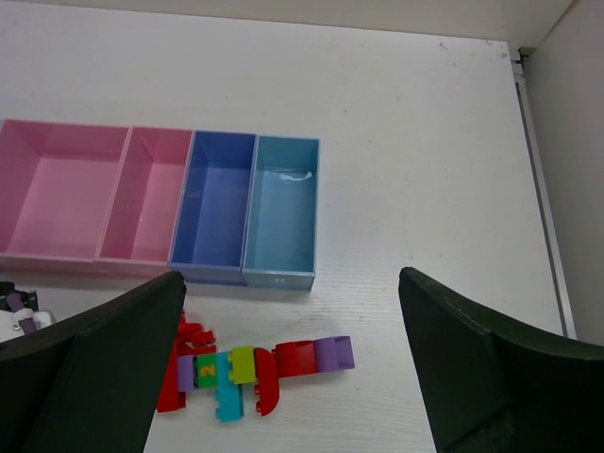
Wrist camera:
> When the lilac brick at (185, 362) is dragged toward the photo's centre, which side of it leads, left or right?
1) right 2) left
1) right
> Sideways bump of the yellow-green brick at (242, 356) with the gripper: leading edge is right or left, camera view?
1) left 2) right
1) left
